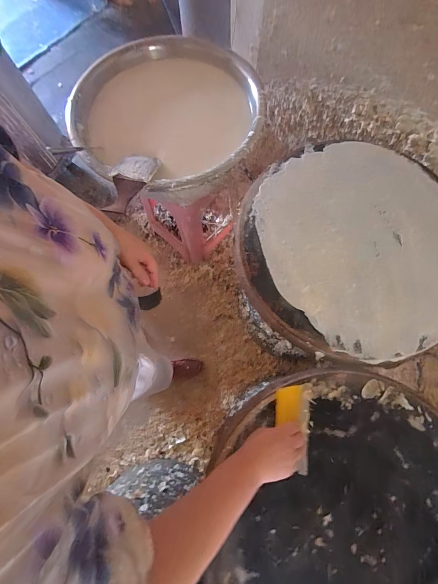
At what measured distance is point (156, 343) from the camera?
1295 millimetres

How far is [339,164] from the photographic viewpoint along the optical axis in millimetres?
733

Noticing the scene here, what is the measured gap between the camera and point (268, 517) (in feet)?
1.691

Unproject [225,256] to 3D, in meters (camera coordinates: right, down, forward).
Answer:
(0.038, -0.179, 1.415)

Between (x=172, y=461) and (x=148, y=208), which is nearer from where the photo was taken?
(x=172, y=461)

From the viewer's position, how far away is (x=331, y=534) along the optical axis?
0.499 m

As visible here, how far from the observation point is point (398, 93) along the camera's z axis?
80.9 centimetres

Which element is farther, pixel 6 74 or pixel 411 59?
pixel 6 74

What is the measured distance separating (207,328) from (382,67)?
113.2 cm

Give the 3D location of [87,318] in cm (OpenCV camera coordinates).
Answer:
(-14.1, 2.9, 30.5)

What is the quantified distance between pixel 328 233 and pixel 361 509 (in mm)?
585

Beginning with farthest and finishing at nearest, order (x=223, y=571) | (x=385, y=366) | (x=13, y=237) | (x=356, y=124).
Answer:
(x=356, y=124), (x=385, y=366), (x=223, y=571), (x=13, y=237)

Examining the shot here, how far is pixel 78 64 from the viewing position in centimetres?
197.2

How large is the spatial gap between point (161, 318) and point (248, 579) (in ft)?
3.242

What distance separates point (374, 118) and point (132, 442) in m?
1.531

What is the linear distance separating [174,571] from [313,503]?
0.309m

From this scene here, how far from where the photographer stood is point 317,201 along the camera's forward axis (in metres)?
0.710

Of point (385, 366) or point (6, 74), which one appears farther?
point (6, 74)

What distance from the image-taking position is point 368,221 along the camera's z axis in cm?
67.5

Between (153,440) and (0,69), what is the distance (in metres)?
1.775

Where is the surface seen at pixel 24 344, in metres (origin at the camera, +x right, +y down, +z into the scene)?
(-0.147, 0.040, 0.216)

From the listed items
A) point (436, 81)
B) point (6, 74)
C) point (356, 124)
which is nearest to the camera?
point (436, 81)

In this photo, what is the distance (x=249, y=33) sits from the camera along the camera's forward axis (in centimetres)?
121.1
